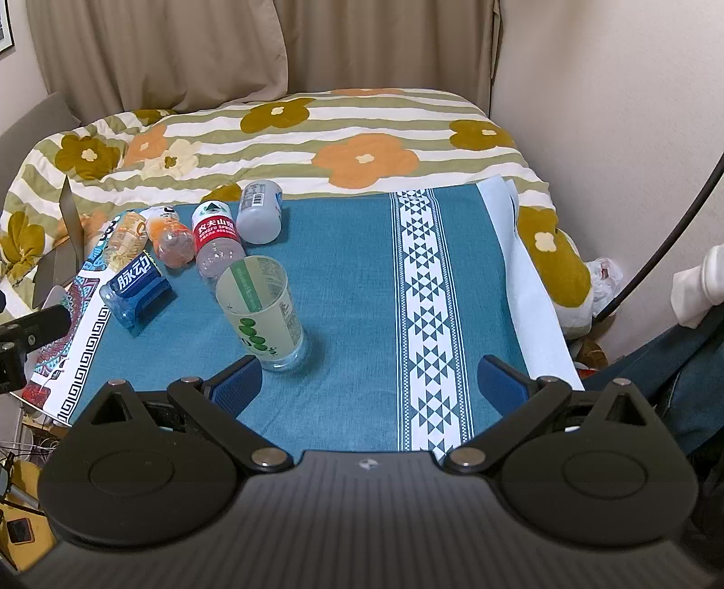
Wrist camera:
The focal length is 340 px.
Question: need width of the pale green label at (263, 313)
Answer: About 55 mm, judging by the image.

Question: Need depth of the teal cloth at (353, 281) from the camera.
Answer: It's about 399 mm away.

Question: What's the real length of the pale green label at (263, 313), longest dimension?
Answer: I'd put the pale green label at (263, 313) at 92 mm.

Question: How much distance separates the camera from the pale green label at (263, 313)?
Answer: It's roughly 252 mm from the lens.

